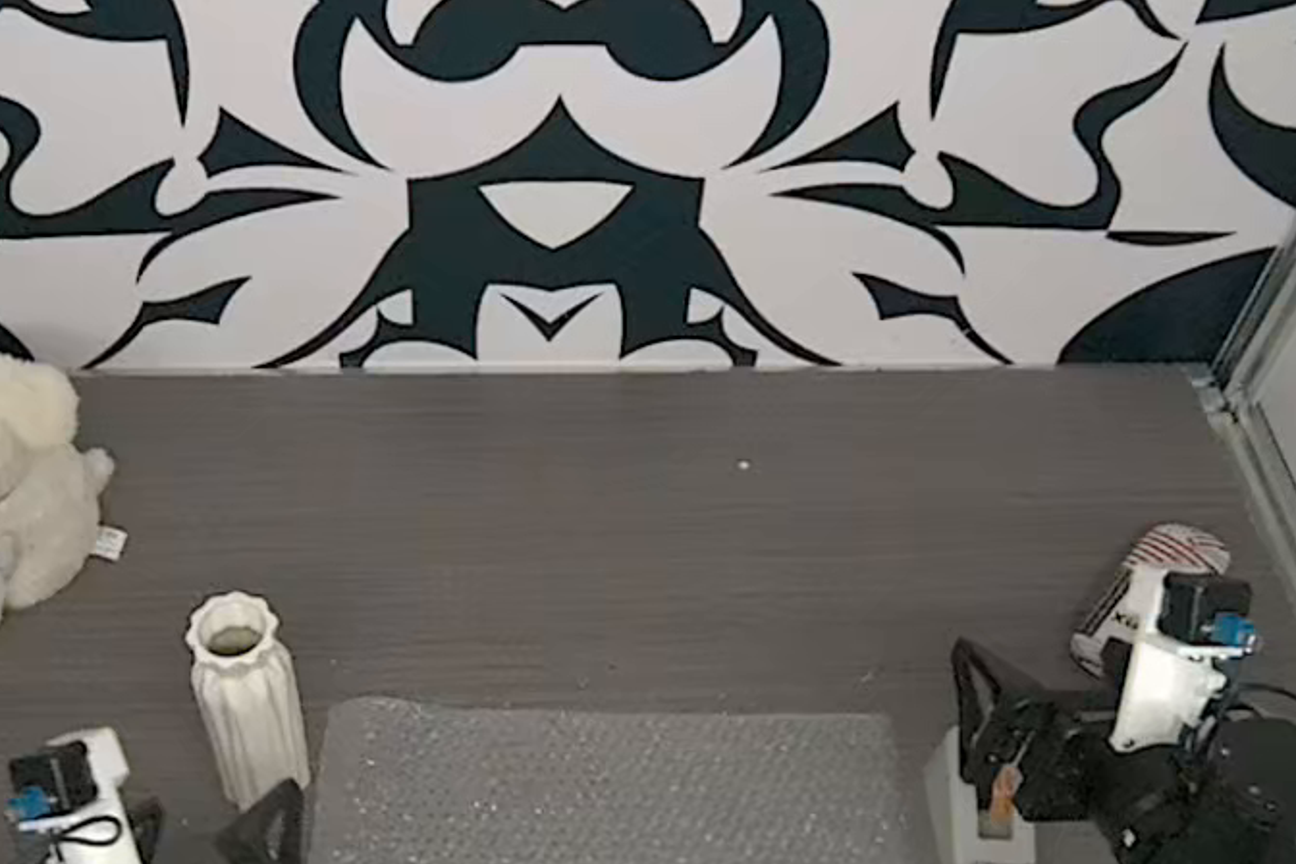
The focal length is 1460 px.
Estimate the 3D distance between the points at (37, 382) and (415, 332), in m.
0.38
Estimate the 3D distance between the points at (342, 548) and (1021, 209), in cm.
59.8
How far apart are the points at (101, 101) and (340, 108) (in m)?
0.17
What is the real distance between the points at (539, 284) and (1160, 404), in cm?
54.1
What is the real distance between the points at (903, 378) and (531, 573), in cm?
40.1
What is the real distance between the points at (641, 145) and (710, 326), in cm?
19.6
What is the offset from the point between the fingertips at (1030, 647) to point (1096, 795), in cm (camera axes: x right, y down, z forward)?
-0.3, 6.5, -9.5
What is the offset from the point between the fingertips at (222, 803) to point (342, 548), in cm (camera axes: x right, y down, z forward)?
3.7, -13.7, 29.4
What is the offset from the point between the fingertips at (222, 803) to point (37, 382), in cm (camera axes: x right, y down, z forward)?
-15.1, -24.9, 15.4
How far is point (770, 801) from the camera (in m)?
0.98
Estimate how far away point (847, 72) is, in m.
1.07
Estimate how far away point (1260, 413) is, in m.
1.28
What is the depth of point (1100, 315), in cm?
122.7
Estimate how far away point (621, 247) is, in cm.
117.2
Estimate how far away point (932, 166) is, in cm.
112.7
